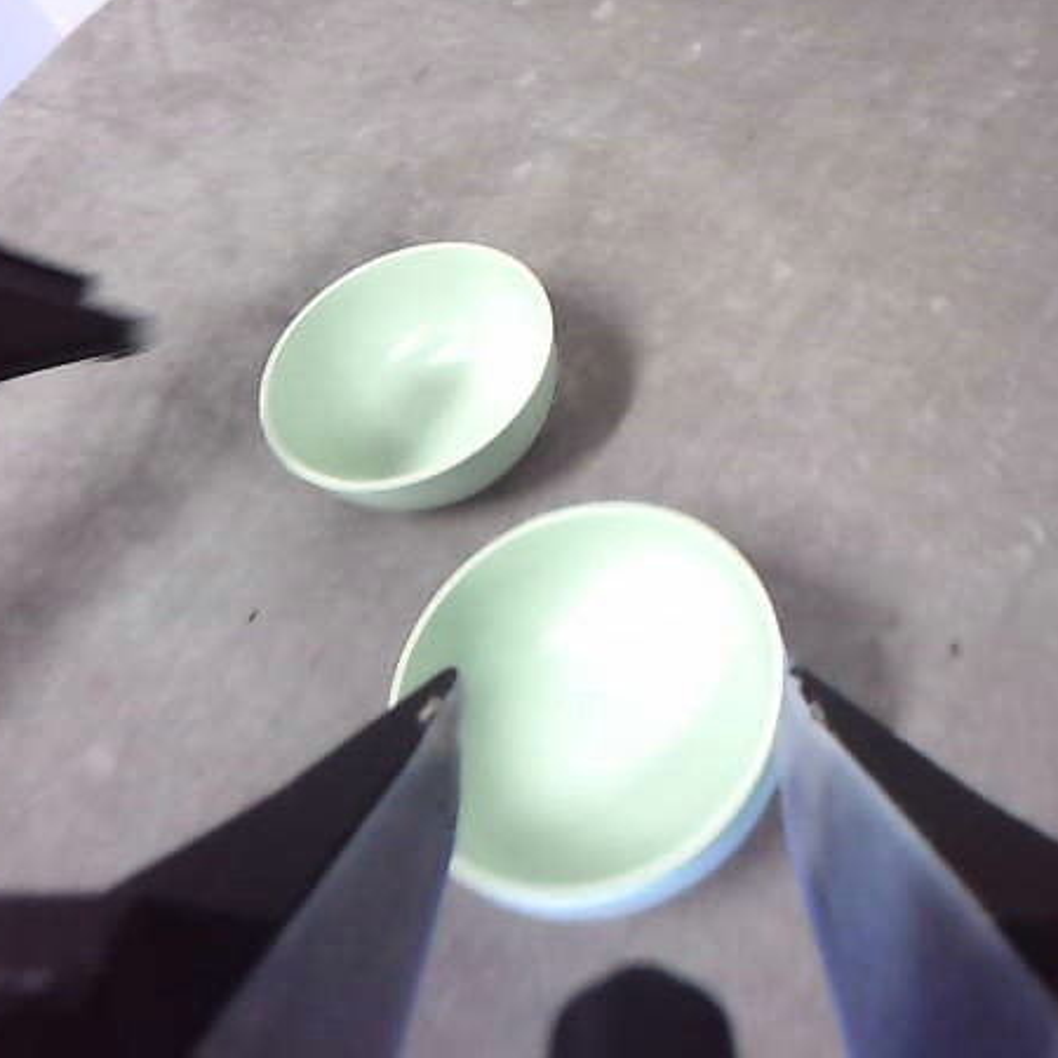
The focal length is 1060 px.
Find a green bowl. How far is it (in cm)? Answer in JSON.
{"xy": [410, 377], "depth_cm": 51.6}
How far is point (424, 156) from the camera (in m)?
0.630
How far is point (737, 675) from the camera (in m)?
0.378
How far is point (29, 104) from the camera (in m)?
0.776
